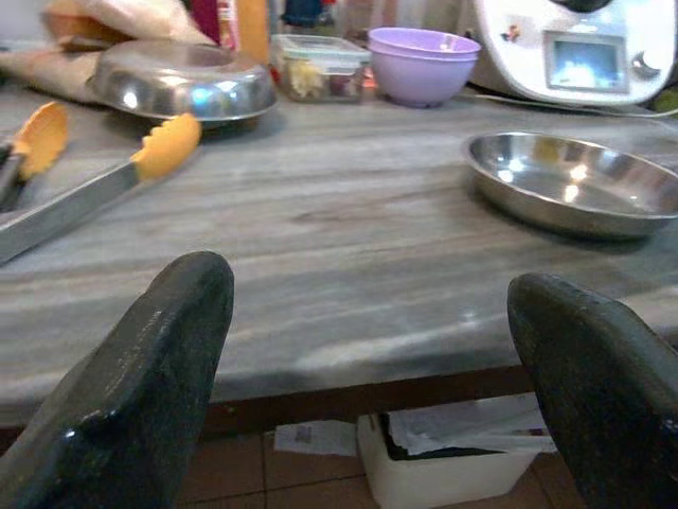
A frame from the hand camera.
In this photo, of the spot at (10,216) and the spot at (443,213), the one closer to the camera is the spot at (10,216).
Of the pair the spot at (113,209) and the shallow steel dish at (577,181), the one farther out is the shallow steel dish at (577,181).
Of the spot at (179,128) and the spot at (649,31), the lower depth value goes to the spot at (179,128).
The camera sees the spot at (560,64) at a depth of 574mm.
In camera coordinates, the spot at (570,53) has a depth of 578mm.
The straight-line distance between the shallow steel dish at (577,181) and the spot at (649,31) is 431mm.
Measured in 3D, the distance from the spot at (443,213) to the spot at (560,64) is 420mm.
